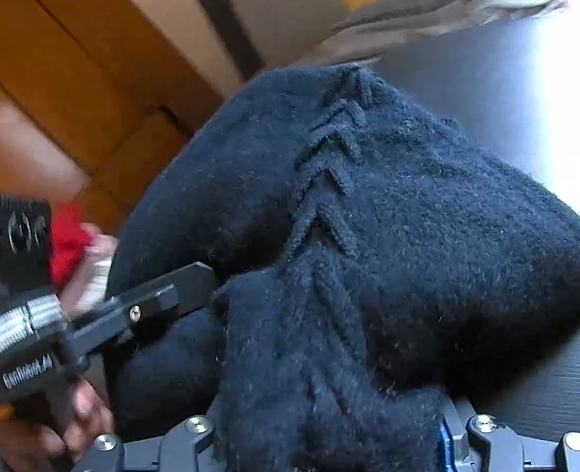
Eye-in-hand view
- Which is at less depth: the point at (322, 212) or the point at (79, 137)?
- The point at (322, 212).
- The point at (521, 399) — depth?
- 0.084m.
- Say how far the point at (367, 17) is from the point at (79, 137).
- 1.075m.
